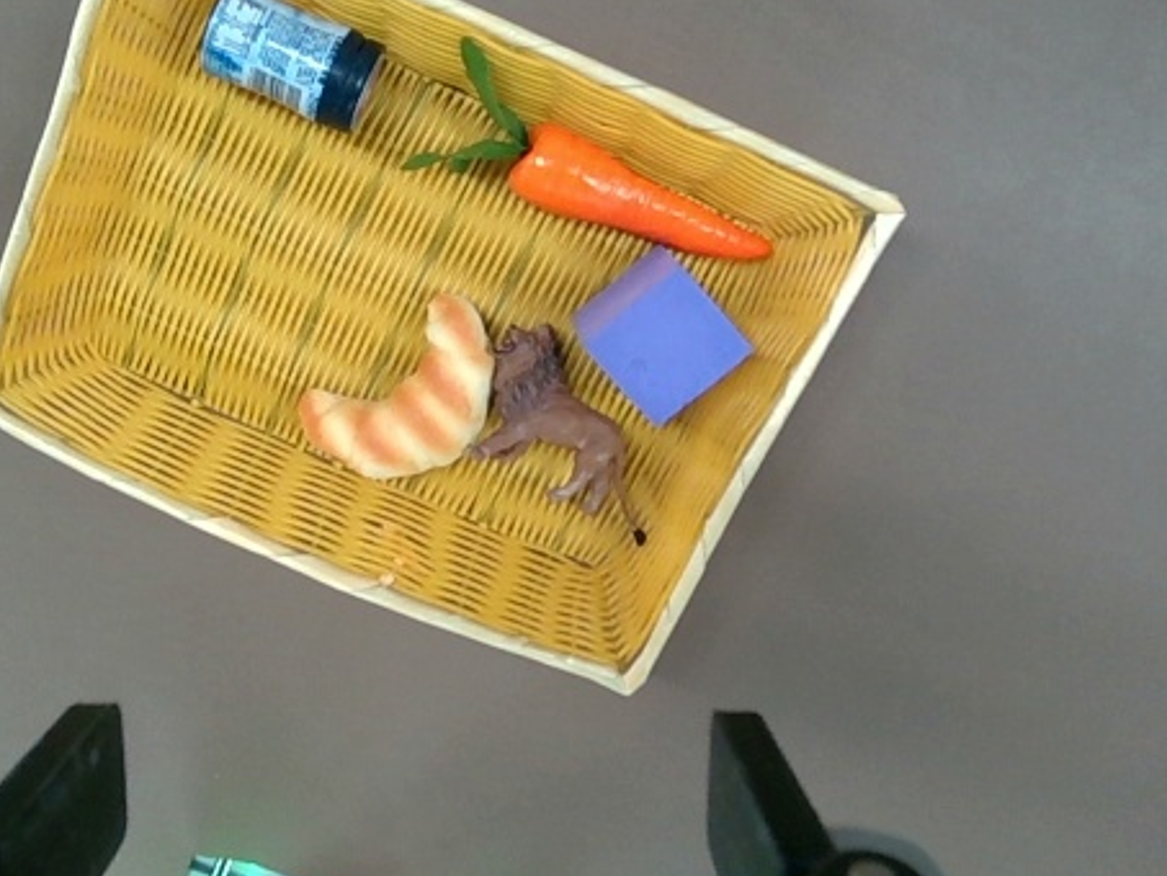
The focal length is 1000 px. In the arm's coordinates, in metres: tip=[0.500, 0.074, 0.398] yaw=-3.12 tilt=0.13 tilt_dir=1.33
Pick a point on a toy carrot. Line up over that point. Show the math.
Toy carrot: pixel (565, 173)
Where the gripper would land: (489, 305)
Offset right in the picture ≈ 0.040 m
Offset up in the picture ≈ 0.072 m
Picture right, in the arm's axes = (cos(yaw), sin(yaw)) = (cos(-3.12), sin(-3.12)) = (-1.000, -0.022)
Picture up, in the arm's axes = (-sin(yaw), cos(yaw)) = (0.022, -1.000)
Move = offset right * picture right + offset up * picture up = 0.040 * (-1.000, -0.022) + 0.072 * (0.022, -1.000) = (-0.038, -0.073) m
New position = tip + move = (0.500, 0.074) + (-0.038, -0.073) = (0.462, 0.001) m
Length of the move = sqrt((-0.038)^2 + (-0.073)^2) = 0.082 m
Lined up to begin with (within 0.02 m)? 0.082 >= 0.02, so no
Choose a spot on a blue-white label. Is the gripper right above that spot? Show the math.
Blue-white label: pixel (266, 45)
Where the gripper would land: (489, 305)
Offset right in the picture ≈ -0.102 m
Offset up in the picture ≈ 0.135 m
Picture right, in the arm's axes = (cos(yaw), sin(yaw)) = (cos(-3.12), sin(-3.12)) = (-1.000, -0.022)
Picture up, in the arm's axes = (-sin(yaw), cos(yaw)) = (0.022, -1.000)
Move = offset right * picture right + offset up * picture up = -0.102 * (-1.000, -0.022) + 0.135 * (0.022, -1.000) = (0.105, -0.133) m
New position = tip + move = (0.500, 0.074) + (0.105, -0.133) = (0.605, -0.059) m
Length of the move = sqrt(0.105^2 + (-0.133)^2) = 0.169 m
Lined up (within 0.02 m)? 0.169 >= 0.02, so no
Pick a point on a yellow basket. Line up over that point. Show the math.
Yellow basket: pixel (220, 256)
Where the gripper would land: (489, 305)
Offset right in the picture ≈ -0.147 m
Offset up in the picture ≈ 0.029 m
Picture right, in the arm's axes = (cos(yaw), sin(yaw)) = (cos(-3.12), sin(-3.12)) = (-1.000, -0.022)
Picture up, in the arm's axes = (-sin(yaw), cos(yaw)) = (0.022, -1.000)
Move = offset right * picture right + offset up * picture up = -0.147 * (-1.000, -0.022) + 0.029 * (0.022, -1.000) = (0.148, -0.026) m
New position = tip + move = (0.500, 0.074) + (0.148, -0.026) = (0.648, 0.048) m
Length of the move = sqrt(0.148^2 + (-0.026)^2) = 0.150 m
Lined up to begin with (within 0.02 m)? 0.150 >= 0.02, so no
